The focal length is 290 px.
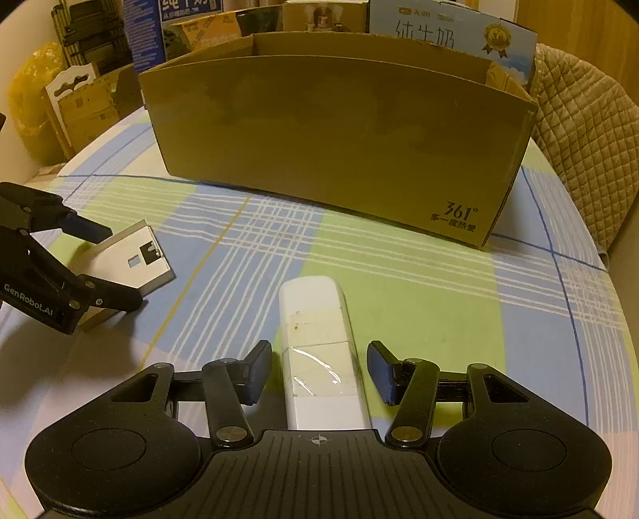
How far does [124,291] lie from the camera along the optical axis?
172mm

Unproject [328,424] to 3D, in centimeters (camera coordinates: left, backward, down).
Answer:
(-0.4, -11.6, 6.3)

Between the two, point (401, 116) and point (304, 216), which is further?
point (304, 216)

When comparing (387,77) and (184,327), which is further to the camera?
(184,327)

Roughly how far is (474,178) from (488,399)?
0.540 ft

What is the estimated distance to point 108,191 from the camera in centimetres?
29.4

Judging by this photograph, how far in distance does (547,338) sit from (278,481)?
0.701 feet

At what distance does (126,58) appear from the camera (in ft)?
3.936

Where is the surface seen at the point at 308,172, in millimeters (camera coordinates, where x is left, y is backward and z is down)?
(9, -233, -84)

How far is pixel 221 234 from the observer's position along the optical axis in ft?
0.784

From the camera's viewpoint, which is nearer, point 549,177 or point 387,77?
point 387,77

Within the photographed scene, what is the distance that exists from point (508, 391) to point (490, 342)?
0.385 feet

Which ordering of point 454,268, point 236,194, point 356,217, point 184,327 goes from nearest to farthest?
point 184,327 → point 454,268 → point 356,217 → point 236,194

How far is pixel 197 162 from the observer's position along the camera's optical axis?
0.269 metres

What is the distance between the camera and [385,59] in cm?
29.7

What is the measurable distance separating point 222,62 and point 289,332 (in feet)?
0.655

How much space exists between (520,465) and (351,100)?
203 mm

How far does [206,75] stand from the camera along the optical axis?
7.34 inches

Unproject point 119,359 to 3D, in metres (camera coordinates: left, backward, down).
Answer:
(0.134, -0.162, 0.056)

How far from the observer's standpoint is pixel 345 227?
24.1 cm

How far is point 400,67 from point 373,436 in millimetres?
184

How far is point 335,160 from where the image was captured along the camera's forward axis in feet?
0.703

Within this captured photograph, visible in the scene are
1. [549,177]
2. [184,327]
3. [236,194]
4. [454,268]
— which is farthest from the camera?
[549,177]
